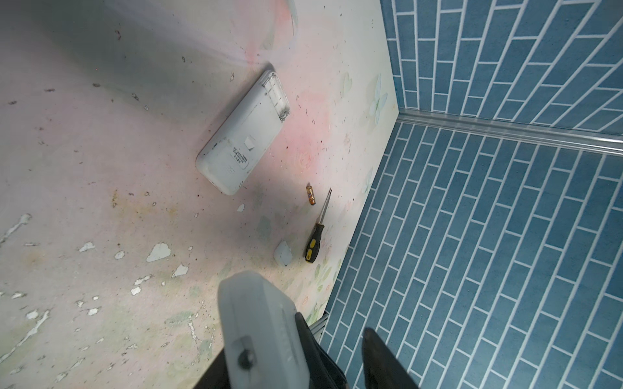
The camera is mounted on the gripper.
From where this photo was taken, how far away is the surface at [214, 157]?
About 0.21m
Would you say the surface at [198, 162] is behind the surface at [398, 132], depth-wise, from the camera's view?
Nope
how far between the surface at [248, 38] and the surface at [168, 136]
About 0.12m
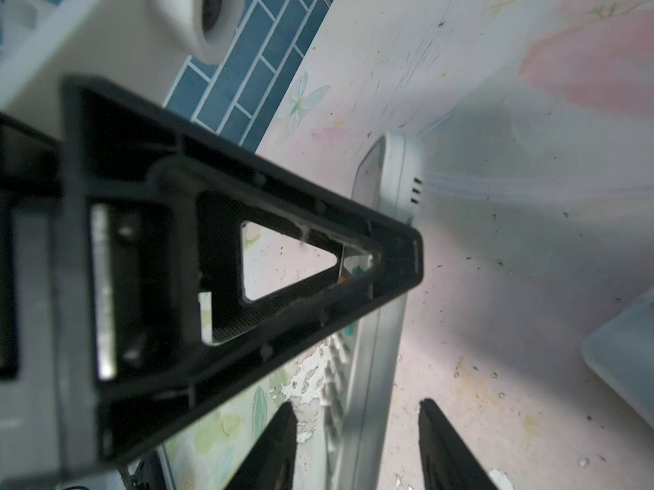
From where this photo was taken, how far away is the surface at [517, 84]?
About 0.22m
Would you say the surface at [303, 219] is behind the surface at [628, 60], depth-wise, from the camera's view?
Nope
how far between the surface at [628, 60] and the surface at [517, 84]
About 0.07m
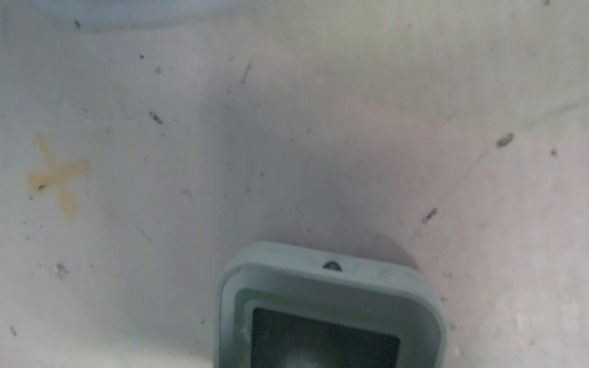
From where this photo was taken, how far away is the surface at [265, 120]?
About 0.09m
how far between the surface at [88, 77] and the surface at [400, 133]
About 0.09m
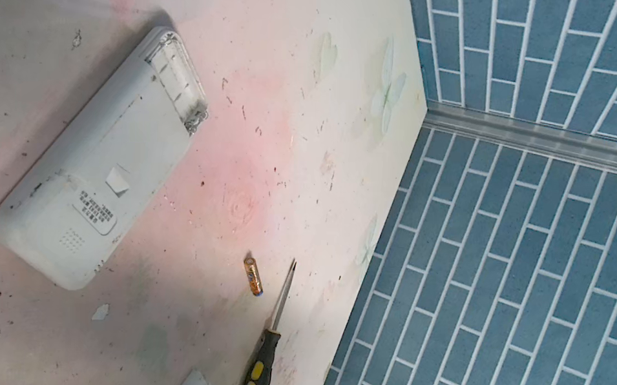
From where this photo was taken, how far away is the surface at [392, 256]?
About 0.81m
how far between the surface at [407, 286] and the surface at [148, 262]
About 0.59m
